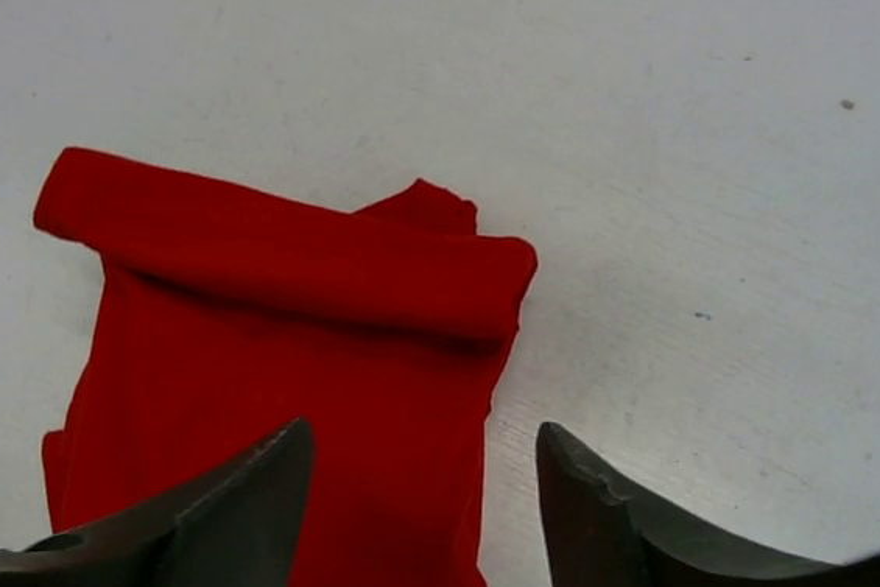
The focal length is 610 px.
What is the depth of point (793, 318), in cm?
28.9
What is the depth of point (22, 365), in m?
0.307
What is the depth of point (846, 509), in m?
0.269
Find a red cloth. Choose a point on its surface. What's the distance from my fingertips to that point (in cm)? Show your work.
Where the fingertips would meet: at (423, 437), depth ≈ 14.9 cm
Red cloth: at (256, 312), depth ≈ 26.0 cm
Ahead = object depth - fingertip depth = 26.0 - 14.9 = 11.1 cm
Right of the fingertips ≈ -7.6 cm
Down from the fingertips ≈ -4.1 cm
Distance = √(ahead² + right² + down²) = √(11.1² + (-7.6)² + (-4.1)²) = 14.1 cm
